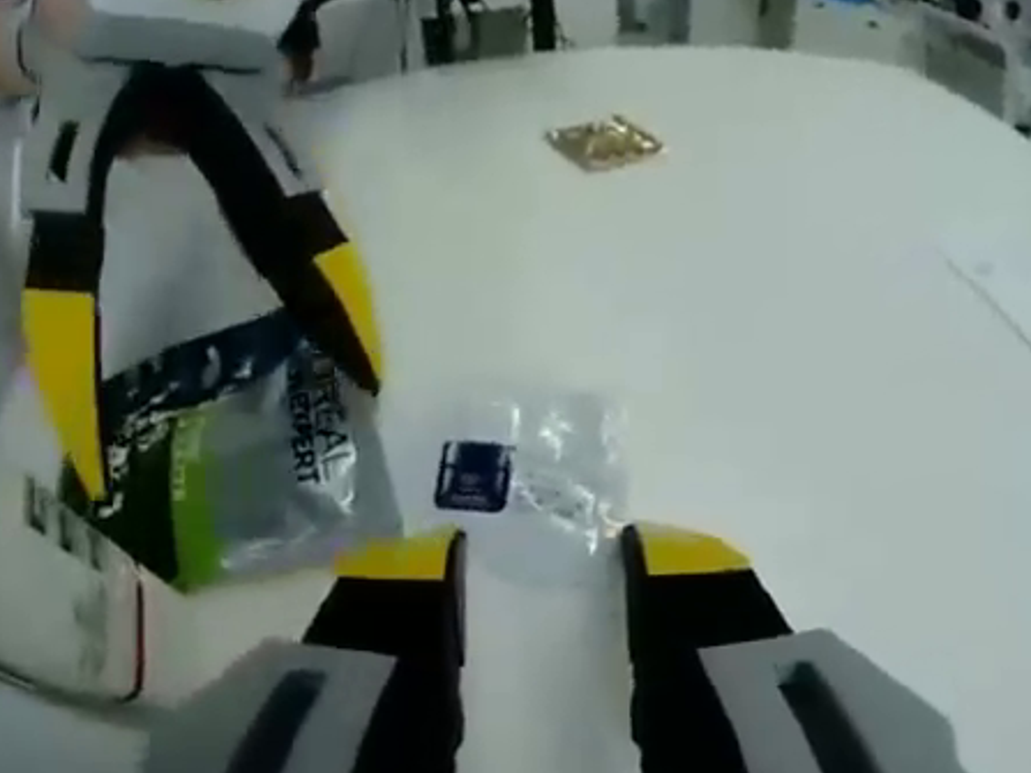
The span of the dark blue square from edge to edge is two centimetres.
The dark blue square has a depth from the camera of fourteen centimetres.
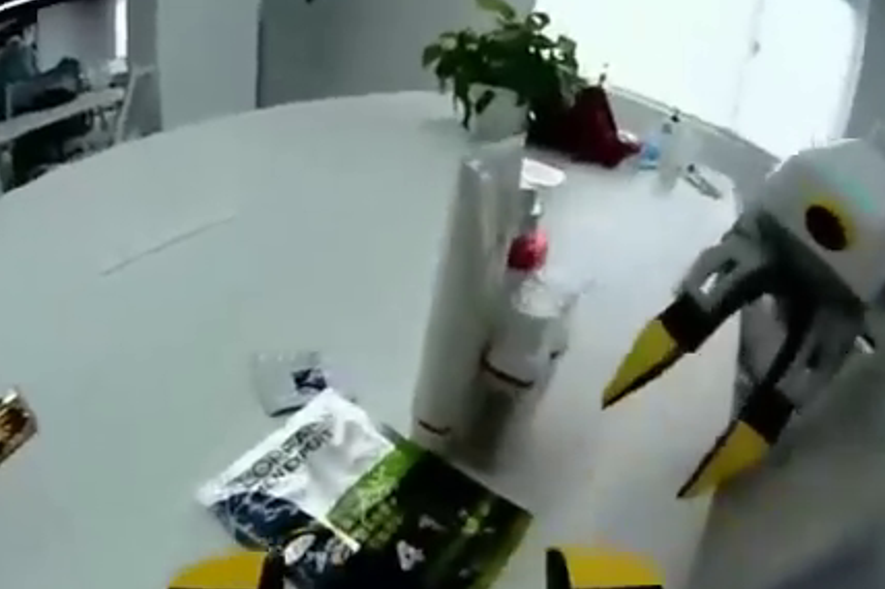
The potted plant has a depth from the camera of seventy-five centimetres.
